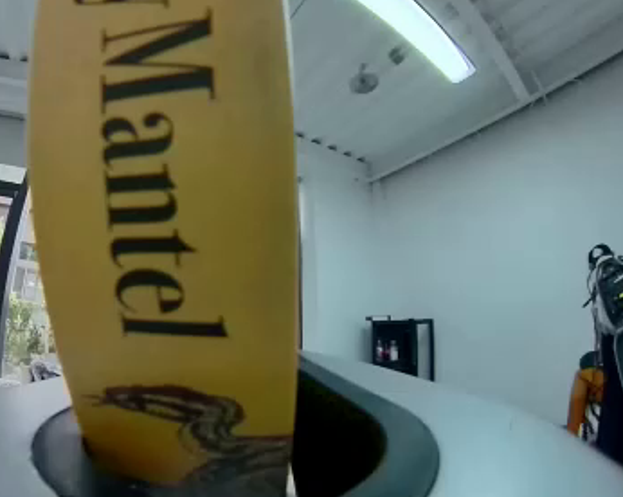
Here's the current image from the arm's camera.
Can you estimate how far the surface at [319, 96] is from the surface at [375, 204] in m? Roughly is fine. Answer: 1.7 metres.
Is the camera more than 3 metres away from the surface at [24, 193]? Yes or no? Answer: No.
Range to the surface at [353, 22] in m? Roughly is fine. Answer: 1.5 metres.
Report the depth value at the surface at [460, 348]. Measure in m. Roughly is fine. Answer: 2.6 metres.
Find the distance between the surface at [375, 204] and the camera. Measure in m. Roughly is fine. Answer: 3.6 metres.
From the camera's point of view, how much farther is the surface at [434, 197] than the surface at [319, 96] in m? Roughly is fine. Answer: 0.8 metres.
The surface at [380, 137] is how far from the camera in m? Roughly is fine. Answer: 3.0 metres.
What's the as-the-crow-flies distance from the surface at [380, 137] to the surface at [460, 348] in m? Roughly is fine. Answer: 2.3 metres.
